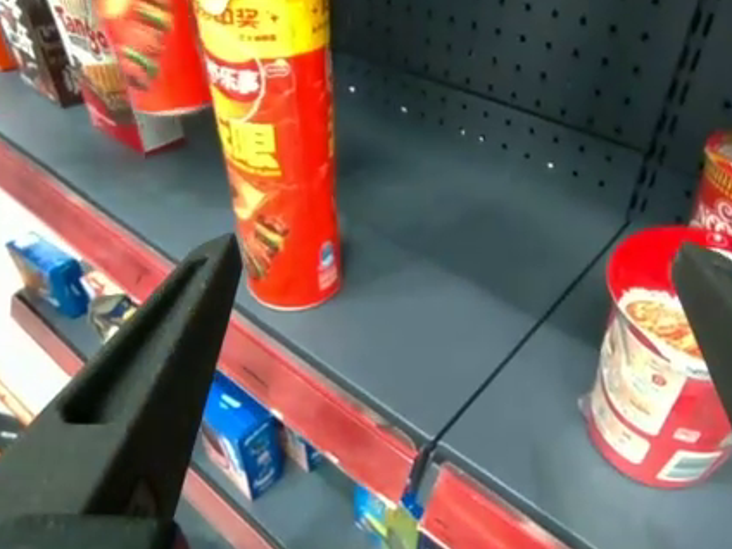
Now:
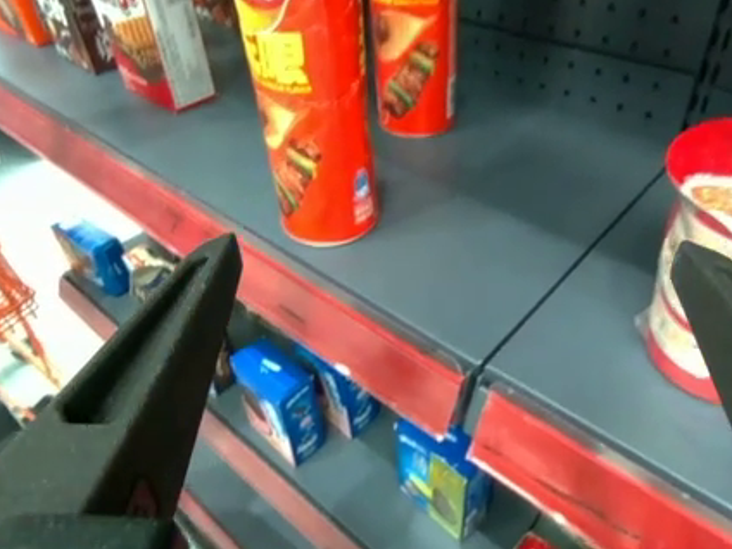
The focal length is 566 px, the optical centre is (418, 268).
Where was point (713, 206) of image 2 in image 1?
[645, 325]
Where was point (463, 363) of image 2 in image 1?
[417, 439]
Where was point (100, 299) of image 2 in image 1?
[55, 320]
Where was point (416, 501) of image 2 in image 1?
[371, 537]
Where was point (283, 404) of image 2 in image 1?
[242, 442]
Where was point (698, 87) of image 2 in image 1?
[646, 163]
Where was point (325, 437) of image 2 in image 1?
[282, 471]
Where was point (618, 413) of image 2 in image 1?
[559, 493]
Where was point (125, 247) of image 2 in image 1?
[83, 269]
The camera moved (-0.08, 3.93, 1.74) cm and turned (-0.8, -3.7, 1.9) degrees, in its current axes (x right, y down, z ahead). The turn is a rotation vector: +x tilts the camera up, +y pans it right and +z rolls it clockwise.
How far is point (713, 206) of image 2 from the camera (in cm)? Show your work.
In image 1: (645, 325)
Lens distortion: small
Without the rotation = (645, 325) rotated by (0.8, 3.7, -1.9) degrees = (690, 310)
Parallax in y = 310 - 206 = 104 px
Pixels from centre = 310 - 268 = 42 px
Depth = (focal length * move down - pixels from centre * move ahead) / parallax = (566 * 3.93 - 42 * 1.74) / 104 = (2224.38 - 73.08) / 104 = 2151.3 / 104 = 20.7 cm
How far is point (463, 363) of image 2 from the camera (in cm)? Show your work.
In image 1: (417, 439)
Lens distortion: small
Without the rotation = (417, 439) rotated by (0.8, 3.7, -1.9) degrees = (459, 430)
Parallax in y = 430 - 363 = 67 px
Pixels from centre = 430 - 268 = 162 px
Depth = (focal length * move down - pixels from centre * move ahead) / parallax = (566 * 3.93 - 162 * 1.74) / 67 = (2224.38 - 281.88) / 67 = 1942.5 / 67 = 29.0 cm
